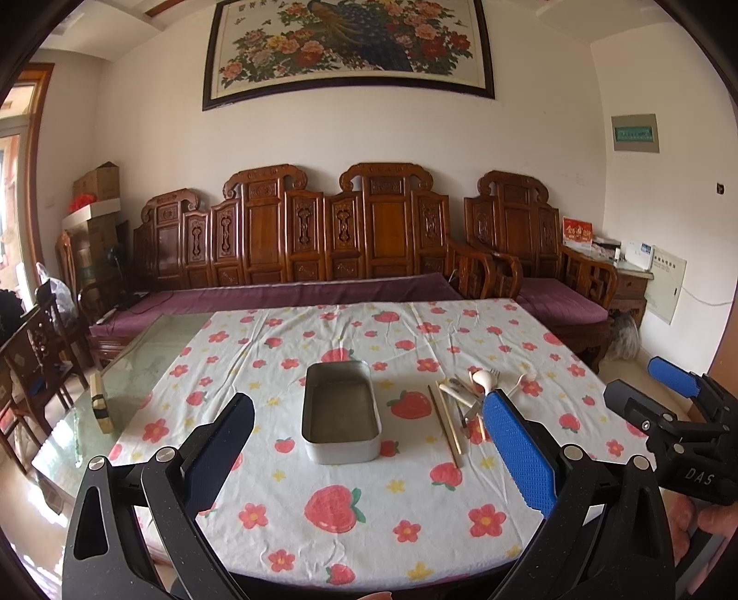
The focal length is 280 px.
How far does pixel (352, 542) lie from the point of view of this shot? Answer in a sentence. -> From the lens, pixel (352, 542) is about 27.0 centimetres away.
Of pixel (431, 507) and pixel (472, 173), which is a longer way from the camera? Answer in a sentence. -> Between pixel (431, 507) and pixel (472, 173), the one lying at greater depth is pixel (472, 173).
Is the gap between the camera and pixel (302, 331) smaller than 61 centimetres? Answer yes or no. -> No.
Pick the farther one: pixel (435, 456) or pixel (286, 357). Answer in a sentence. -> Of pixel (435, 456) and pixel (286, 357), the more distant from the viewpoint is pixel (286, 357).
Give me the range from the camera to pixel (195, 180). Answer in a sentence. -> The distance from the camera to pixel (195, 180) is 137.2 centimetres.
Measure the straight-line distance from pixel (286, 357) to pixel (302, 331). Answer in a sentence. -> Pixel (302, 331) lies at a distance from pixel (286, 357) of about 13.2 centimetres.
